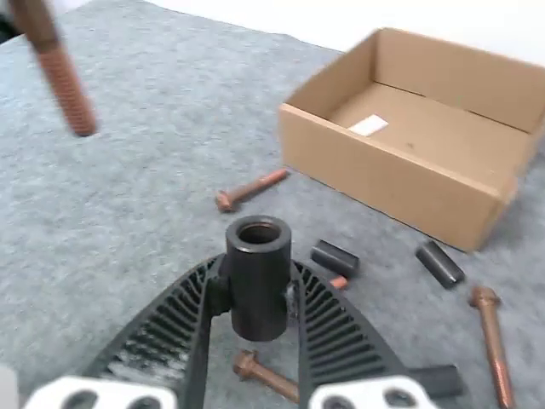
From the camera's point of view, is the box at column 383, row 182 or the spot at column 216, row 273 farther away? The box at column 383, row 182.
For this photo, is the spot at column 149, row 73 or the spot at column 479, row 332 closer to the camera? The spot at column 479, row 332.
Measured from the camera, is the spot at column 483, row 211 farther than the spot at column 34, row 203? No.
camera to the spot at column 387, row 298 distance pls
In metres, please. 0.28 metres.
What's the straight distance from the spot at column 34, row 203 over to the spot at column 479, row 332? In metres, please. 0.39 metres.
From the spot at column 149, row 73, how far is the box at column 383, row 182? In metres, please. 0.36 metres.
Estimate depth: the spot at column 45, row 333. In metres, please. 0.27 metres.
